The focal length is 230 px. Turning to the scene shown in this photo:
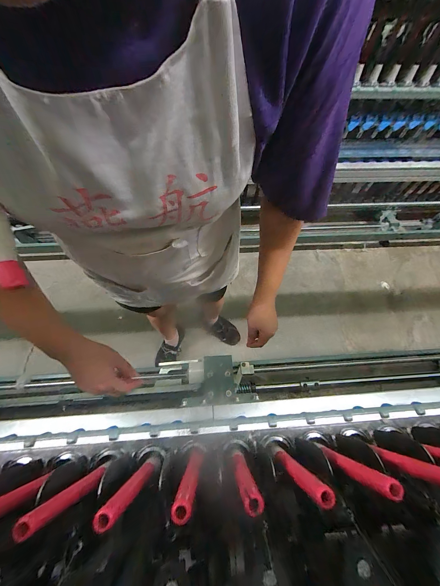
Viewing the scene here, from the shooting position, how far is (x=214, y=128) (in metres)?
0.178

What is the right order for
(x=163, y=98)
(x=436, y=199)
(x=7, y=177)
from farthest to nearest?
1. (x=436, y=199)
2. (x=7, y=177)
3. (x=163, y=98)

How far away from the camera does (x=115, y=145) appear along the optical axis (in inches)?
6.94

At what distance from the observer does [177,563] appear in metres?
0.344

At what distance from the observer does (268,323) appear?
1.465ft

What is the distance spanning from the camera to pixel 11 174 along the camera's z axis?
176mm

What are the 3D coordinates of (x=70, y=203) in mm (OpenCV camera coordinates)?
(-132, -79, 199)

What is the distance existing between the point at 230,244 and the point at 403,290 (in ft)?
5.010

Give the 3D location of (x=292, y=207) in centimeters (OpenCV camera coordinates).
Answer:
(10.7, -12.7, 33.6)

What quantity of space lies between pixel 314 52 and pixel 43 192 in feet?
0.764

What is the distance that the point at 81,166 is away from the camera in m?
0.175

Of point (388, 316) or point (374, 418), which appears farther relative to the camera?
point (388, 316)

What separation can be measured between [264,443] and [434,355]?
135.5 centimetres

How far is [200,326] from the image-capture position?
1318mm

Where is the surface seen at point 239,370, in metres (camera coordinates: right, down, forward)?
(0.068, 0.278, 0.812)

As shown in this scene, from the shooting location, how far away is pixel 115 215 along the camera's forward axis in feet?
0.740

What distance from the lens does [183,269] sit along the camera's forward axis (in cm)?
39.6

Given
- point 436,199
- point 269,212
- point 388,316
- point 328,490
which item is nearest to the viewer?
point 328,490

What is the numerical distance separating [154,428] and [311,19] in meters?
0.519

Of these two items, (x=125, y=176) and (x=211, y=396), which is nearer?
(x=125, y=176)

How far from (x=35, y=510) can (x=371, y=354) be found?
1474 mm

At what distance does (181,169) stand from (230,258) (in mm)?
300

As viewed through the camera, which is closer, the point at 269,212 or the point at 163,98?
the point at 163,98
